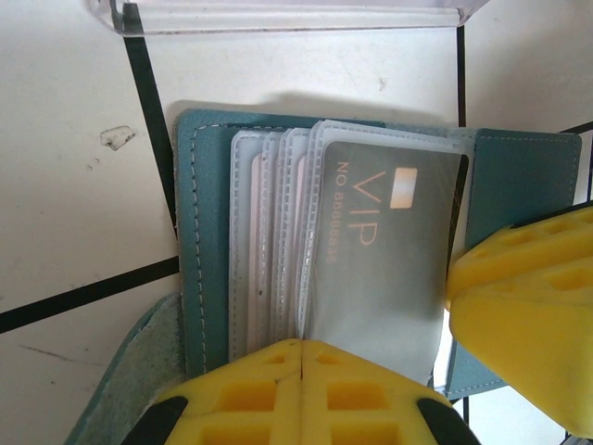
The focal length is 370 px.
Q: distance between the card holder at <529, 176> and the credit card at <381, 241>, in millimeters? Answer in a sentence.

A string stretched from the card holder at <529, 176> to the credit card at <381, 241> would measure 78 mm.

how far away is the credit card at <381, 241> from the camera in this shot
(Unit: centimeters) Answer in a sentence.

The camera sees the credit card at <381, 241> at a depth of 10.0 cm.

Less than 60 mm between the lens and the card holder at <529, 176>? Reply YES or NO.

NO

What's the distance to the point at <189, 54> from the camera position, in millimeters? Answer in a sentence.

Measured from the camera, the point at <189, 54> is 77 mm away.

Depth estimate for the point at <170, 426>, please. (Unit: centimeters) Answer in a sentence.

The camera sees the point at <170, 426> at a depth of 5.5 cm.

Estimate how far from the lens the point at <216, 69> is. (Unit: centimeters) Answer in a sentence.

The range from the camera to the point at <216, 69> is 8.1 cm.

